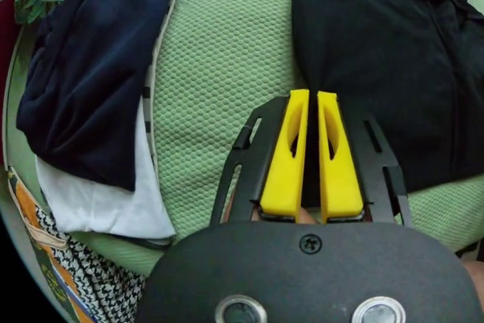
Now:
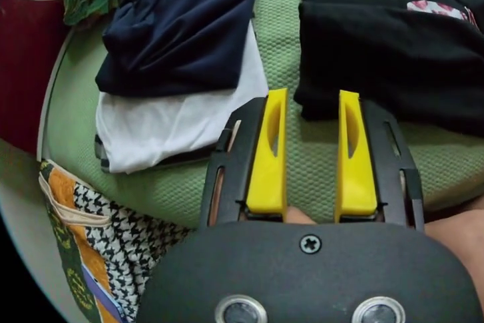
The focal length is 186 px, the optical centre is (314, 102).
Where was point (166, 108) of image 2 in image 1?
[83, 187]
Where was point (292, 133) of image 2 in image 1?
hidden
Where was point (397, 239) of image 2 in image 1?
on the gripper
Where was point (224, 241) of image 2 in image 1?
on the gripper
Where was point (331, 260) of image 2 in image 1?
on the gripper
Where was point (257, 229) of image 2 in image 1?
on the gripper
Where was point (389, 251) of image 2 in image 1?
on the gripper
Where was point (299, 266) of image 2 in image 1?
on the gripper
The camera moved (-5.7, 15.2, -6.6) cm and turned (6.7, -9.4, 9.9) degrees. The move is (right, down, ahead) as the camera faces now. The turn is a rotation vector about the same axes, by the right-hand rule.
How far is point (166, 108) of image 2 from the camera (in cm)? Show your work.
Match in image 1: (83, 187)
Lens distortion: too large to triangulate
Estimated depth ≈ 18.6 cm
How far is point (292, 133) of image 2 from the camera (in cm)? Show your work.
Match in image 1: hidden, so can't triangulate
Estimated depth ≈ 20.3 cm
